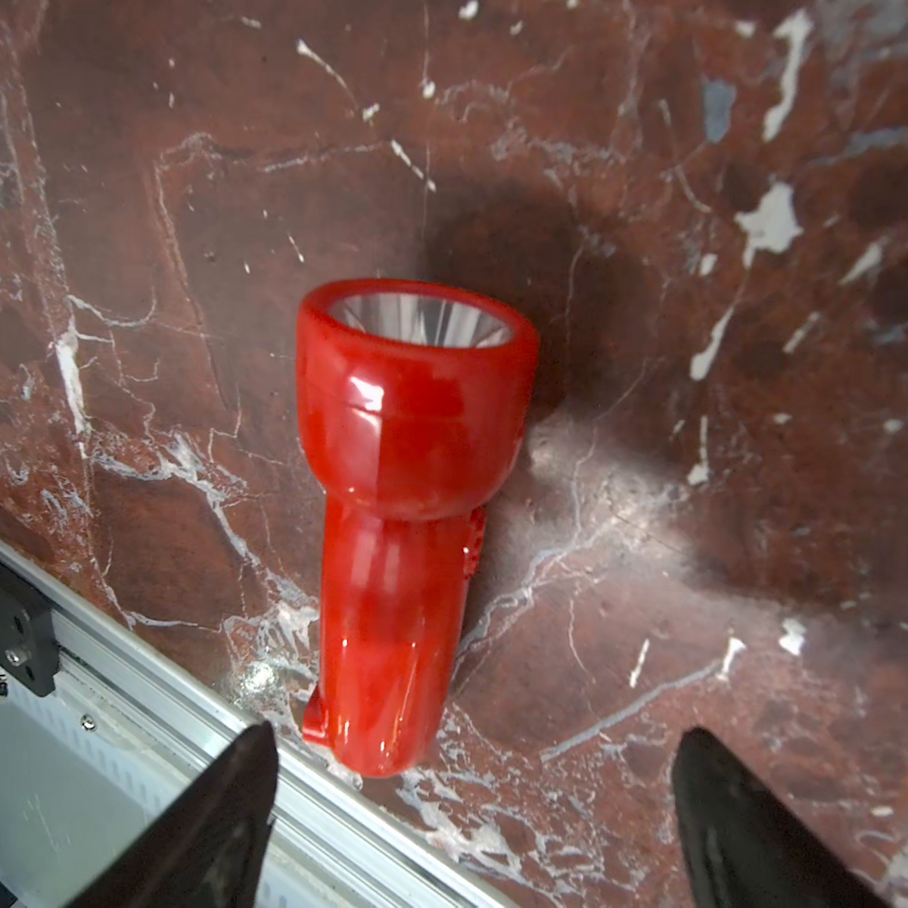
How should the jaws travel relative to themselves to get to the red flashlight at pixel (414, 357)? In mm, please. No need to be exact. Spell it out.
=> left: ten millimetres, up: sixty-four millimetres, forward: eighteen millimetres
